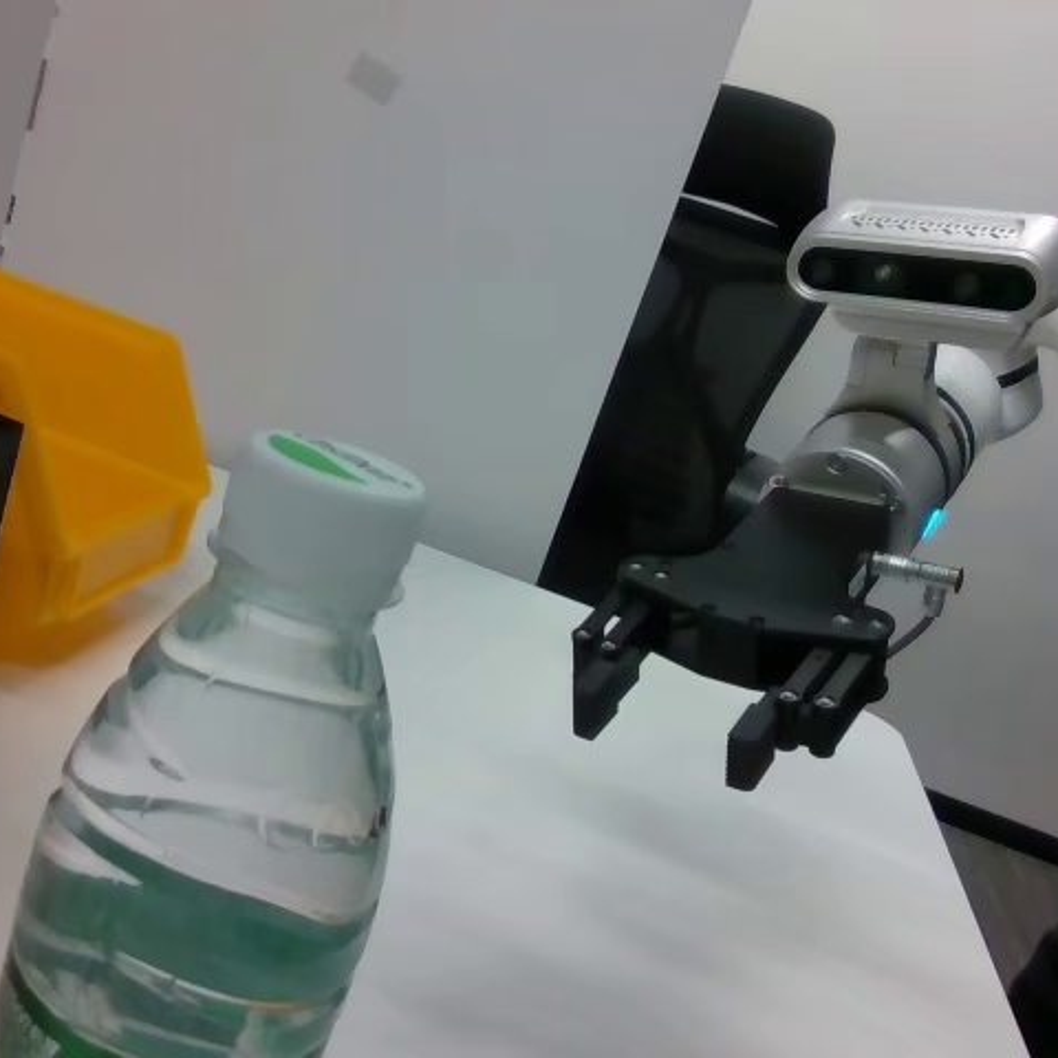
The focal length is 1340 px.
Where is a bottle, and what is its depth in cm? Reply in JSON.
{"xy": [199, 893], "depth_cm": 20.6}
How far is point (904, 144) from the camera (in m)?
2.269
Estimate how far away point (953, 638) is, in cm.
251.1
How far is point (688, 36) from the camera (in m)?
0.806
